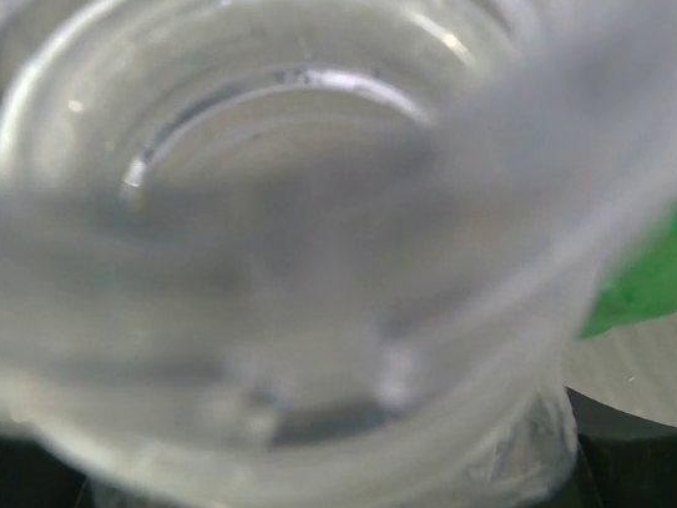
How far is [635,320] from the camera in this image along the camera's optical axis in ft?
0.789

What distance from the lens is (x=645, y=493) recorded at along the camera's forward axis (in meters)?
0.029

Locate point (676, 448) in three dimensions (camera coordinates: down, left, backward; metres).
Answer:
(0.013, -0.022, -0.031)

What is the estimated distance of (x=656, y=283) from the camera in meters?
0.215

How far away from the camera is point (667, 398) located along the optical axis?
1.019 ft

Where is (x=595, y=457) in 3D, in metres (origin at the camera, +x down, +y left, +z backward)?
(0.013, -0.017, -0.031)

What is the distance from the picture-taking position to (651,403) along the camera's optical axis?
1.015 ft

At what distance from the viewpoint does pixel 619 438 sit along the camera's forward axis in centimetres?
3.1

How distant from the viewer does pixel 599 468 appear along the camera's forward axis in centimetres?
3.0

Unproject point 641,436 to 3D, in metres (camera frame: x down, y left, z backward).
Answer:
(0.012, -0.020, -0.031)

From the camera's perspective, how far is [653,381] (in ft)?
1.031

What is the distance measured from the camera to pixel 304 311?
20.1 centimetres
